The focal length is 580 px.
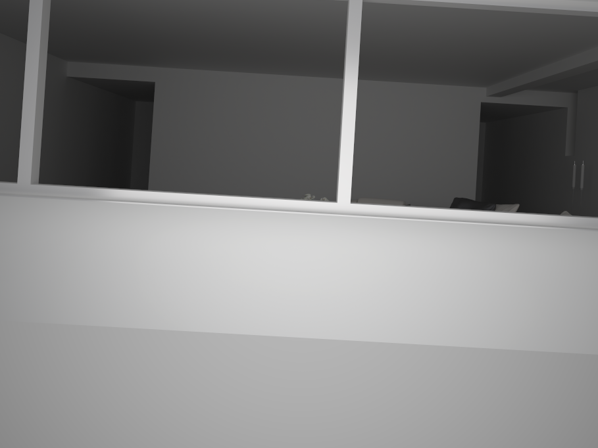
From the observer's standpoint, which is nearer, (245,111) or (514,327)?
(514,327)

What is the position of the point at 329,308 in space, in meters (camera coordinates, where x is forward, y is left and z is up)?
(3.95, -0.20, -0.56)

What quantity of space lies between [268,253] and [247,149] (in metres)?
5.46

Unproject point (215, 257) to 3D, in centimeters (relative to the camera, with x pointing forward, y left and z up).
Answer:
(390, 55, -22)

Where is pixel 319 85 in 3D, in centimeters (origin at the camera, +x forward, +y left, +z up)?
(904, -32, 219)

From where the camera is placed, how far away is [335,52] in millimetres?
6855

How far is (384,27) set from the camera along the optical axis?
5.38 meters

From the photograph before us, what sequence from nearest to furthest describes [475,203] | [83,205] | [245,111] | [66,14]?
[83,205] < [66,14] < [475,203] < [245,111]

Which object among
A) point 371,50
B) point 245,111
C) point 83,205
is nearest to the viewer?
point 83,205

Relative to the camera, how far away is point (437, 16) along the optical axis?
191 inches

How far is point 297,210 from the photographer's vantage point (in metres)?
3.53

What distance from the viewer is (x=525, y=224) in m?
3.50

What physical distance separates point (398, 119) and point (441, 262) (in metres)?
5.57

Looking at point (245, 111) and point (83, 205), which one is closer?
point (83, 205)

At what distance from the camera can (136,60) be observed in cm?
838

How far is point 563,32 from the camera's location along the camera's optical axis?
5.17 meters

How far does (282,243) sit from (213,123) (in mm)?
5613

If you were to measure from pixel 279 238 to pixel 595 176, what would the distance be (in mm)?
6230

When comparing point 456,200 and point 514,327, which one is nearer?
point 514,327

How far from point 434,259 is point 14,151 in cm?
606

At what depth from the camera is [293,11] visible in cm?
499

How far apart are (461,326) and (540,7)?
6.95 feet

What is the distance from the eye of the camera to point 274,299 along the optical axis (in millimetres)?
3937
